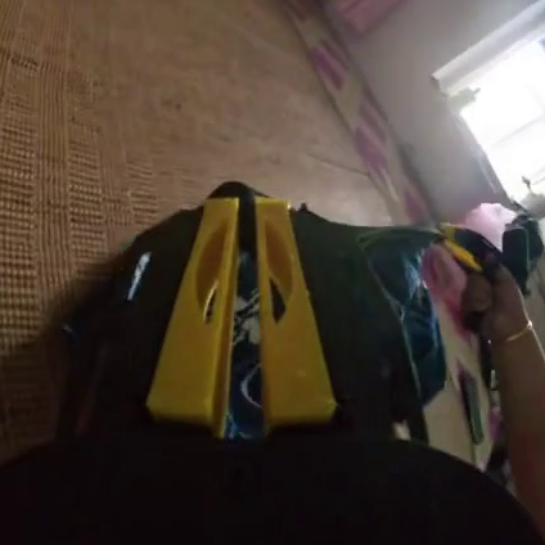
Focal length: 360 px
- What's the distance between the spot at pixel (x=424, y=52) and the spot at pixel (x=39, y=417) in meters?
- About 2.06 m
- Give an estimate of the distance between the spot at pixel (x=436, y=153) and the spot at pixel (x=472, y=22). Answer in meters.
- About 0.72 m
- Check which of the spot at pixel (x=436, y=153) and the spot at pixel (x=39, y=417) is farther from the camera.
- The spot at pixel (x=436, y=153)
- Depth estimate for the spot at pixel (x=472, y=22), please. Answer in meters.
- About 1.37 m
